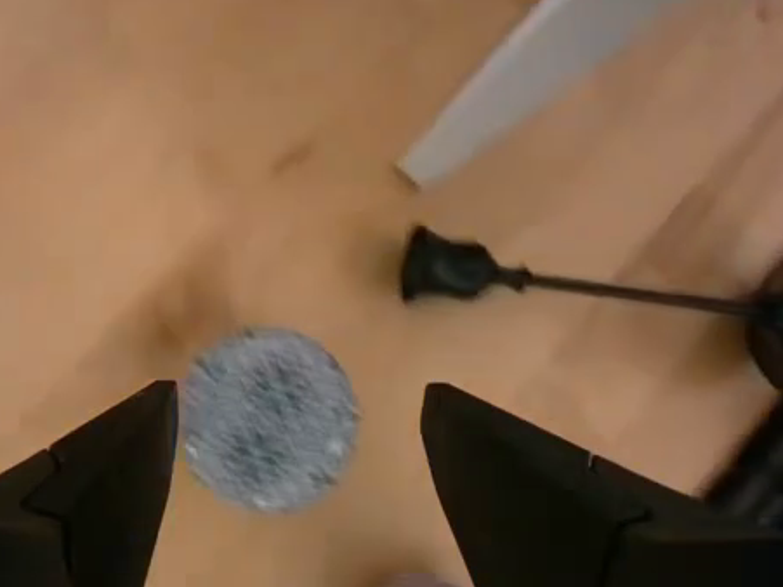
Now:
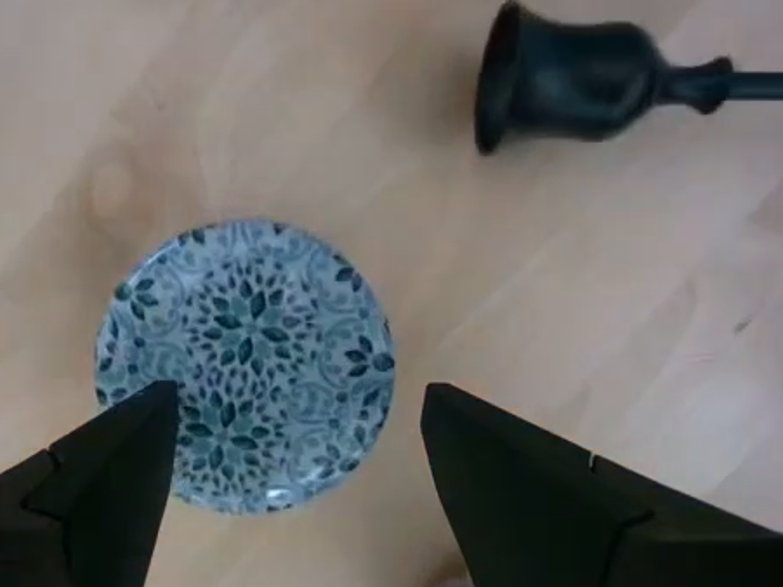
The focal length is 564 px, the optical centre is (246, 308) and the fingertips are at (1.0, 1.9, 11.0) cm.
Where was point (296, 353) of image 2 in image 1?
[303, 407]
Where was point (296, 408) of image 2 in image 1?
[301, 441]
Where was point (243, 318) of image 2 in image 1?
[273, 384]
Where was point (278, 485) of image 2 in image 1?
[285, 490]
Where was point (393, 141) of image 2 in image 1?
[354, 292]
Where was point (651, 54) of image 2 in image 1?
[490, 259]
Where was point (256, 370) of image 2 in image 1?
[279, 416]
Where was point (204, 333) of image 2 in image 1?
[250, 392]
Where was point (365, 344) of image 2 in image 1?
[342, 405]
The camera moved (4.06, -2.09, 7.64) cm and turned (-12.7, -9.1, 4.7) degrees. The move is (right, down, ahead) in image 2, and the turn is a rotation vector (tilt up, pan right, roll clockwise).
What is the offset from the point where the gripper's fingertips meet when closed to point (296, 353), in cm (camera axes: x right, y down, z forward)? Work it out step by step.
Match in image 1: (303, 407)
Lens distortion: small
With the camera's turn undone = (303, 407) rotated by (12.7, 9.1, -4.7) degrees = (398, 273)
Parallax in x = 398 - 296 = 102 px
Pixels from centre = 398 - 246 = 152 px
Depth = (focal length * move right - pixels from centre * move ahead) / parallax = (564 * 4.06 - 152 * 7.64) / 102 = (2289.84 - 1161.28) / 102 = 1128.56 / 102 = 11.1 cm
Right of the camera = (x - centre x) * depth / focal length = (296 - 246) * 11.1 / 564 = 1.0 cm
Down from the camera = (y - centre y) * depth / focal length = (353 - 308) * 11.1 / 564 = 0.9 cm
From the fingertips = (right, down, depth) - fingertips = (1.0, 0.9, 11.1) - (1.0, 1.9, 11.0) = (0.0, -1.0, 0.1) cm
Between the fingers? yes
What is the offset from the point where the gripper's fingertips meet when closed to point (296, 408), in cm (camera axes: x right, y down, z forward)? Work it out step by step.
Match in image 1: (301, 441)
Lens distortion: small
With the camera's turn undone = (301, 441) rotated by (12.7, 9.1, -4.7) degrees = (397, 307)
Parallax in x = 397 - 296 = 101 px
Pixels from centre = 397 - 246 = 151 px
Depth = (focal length * move right - pixels from centre * move ahead) / parallax = (564 * 4.06 - 151 * 7.64) / 101 = (2289.84 - 1153.64) / 101 = 1136.2 / 101 = 11.2 cm
Right of the camera = (x - centre x) * depth / focal length = (296 - 246) * 11.2 / 564 = 1.0 cm
Down from the camera = (y - centre y) * depth / focal length = (408 - 308) * 11.2 / 564 = 2.0 cm
From the fingertips = (right, down, depth) - fingertips = (1.0, 2.0, 11.2) - (1.0, 1.9, 11.0) = (0.0, 0.1, 0.2) cm
Between the fingers? yes
